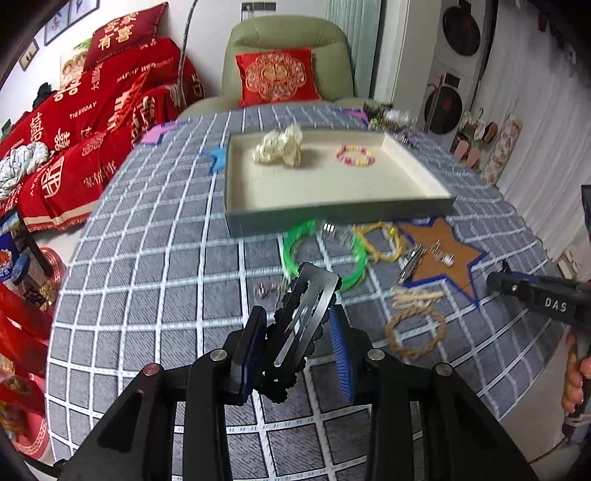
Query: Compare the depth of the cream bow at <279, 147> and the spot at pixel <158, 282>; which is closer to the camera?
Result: The spot at pixel <158, 282>, I think.
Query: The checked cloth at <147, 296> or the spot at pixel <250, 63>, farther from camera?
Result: The spot at pixel <250, 63> lies farther out.
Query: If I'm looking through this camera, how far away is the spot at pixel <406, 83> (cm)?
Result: Close to 97.6 centimetres.
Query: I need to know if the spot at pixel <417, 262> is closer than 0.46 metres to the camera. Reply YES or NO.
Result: YES
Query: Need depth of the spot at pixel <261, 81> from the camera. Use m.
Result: I'd estimate 0.888 metres.
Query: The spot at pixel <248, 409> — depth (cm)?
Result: It's 12.8 centimetres away.
